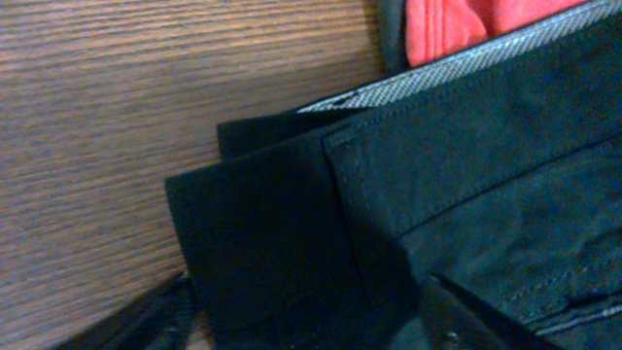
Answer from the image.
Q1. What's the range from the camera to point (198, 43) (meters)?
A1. 0.112 m

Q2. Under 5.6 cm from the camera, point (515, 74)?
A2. No

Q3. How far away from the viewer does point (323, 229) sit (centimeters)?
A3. 9.5 cm

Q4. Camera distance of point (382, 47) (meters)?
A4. 0.133 m

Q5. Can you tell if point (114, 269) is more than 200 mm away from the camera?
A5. No

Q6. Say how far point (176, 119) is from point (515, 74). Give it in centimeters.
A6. 12.5 cm

